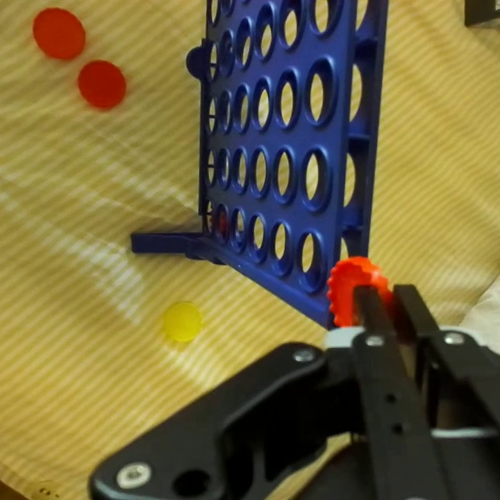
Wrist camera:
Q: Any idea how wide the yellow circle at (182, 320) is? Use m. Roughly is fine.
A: 0.03 m
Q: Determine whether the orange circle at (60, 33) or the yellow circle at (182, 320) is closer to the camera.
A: the orange circle
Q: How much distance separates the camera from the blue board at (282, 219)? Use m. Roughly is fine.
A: 0.24 m
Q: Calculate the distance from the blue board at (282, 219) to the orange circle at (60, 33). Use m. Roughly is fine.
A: 0.23 m
